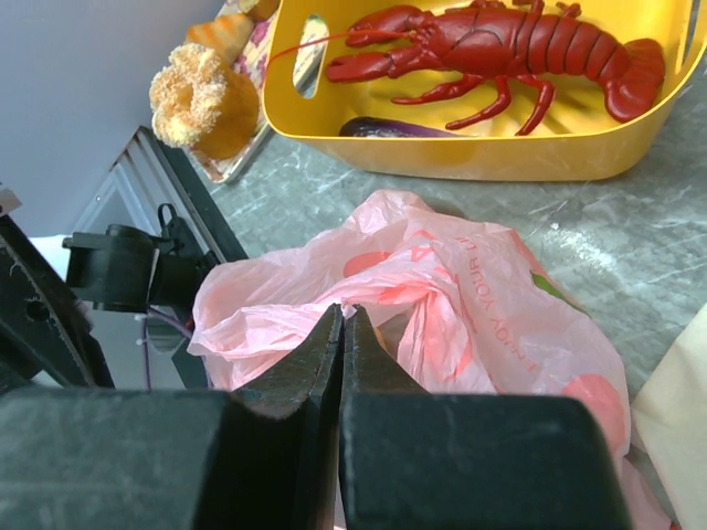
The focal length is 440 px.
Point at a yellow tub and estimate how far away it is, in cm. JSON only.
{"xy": [578, 144], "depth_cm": 25.3}
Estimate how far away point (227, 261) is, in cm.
53.7
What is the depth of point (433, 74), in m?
0.42
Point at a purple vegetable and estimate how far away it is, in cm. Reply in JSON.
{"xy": [365, 126], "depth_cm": 41.2}
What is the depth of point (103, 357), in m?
0.23
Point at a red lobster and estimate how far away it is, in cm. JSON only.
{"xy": [487, 41], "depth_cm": 32.7}
